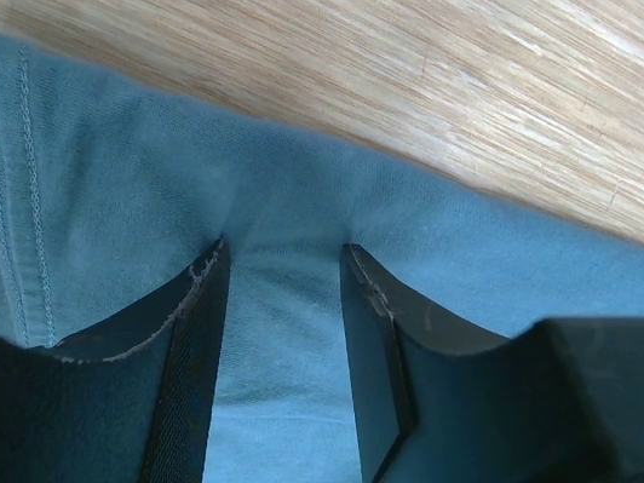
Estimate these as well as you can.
(1) Looking down from my wrist, is the blue-grey cloth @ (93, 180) off to my left? (Y/N)
Solution: Y
